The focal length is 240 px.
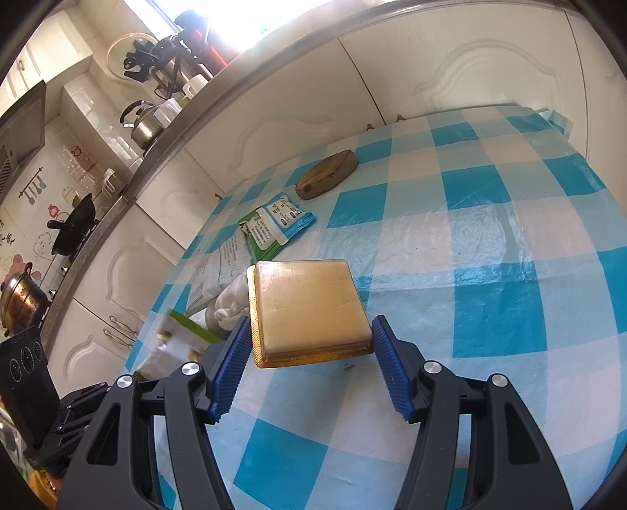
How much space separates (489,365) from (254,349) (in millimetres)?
116

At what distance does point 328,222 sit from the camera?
0.232 m

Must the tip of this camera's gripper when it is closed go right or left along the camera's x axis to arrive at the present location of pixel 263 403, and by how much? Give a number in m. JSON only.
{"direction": "left", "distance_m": 0.035}

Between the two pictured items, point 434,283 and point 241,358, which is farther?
point 434,283

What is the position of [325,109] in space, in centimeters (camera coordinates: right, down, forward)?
(1.7, -24.1, 33.3)

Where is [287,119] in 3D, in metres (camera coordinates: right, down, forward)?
(-0.046, -0.240, 0.363)

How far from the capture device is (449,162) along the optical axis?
197 millimetres

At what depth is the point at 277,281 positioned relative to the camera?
125 millimetres

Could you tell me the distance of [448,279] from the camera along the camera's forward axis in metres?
0.131

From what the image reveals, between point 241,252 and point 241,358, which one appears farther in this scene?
point 241,252

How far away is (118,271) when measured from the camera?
2.028 ft

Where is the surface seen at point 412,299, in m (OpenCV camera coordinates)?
(0.060, 0.024, 0.137)

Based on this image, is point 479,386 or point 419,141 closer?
point 479,386

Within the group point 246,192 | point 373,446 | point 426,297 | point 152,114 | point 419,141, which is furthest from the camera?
point 152,114

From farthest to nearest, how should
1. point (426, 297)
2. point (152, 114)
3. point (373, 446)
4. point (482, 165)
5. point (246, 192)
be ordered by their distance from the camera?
point (152, 114), point (246, 192), point (482, 165), point (426, 297), point (373, 446)

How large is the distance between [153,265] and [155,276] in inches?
1.57

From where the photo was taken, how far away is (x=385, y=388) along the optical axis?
0.111 meters

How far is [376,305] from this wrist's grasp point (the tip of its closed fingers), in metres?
0.043

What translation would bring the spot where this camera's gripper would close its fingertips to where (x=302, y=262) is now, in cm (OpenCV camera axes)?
(-0.8, -3.5, 0.6)

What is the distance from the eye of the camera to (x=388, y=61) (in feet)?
0.795

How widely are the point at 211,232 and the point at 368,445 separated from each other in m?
0.400

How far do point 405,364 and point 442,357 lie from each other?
0.044m

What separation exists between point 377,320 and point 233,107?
0.429 m

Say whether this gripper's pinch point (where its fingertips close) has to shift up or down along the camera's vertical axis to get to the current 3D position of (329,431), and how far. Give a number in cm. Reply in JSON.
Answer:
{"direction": "down", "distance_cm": 5.7}

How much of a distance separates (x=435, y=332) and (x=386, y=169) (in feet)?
0.615

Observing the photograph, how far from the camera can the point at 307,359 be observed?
10.5 centimetres

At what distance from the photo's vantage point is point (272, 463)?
0.347 ft
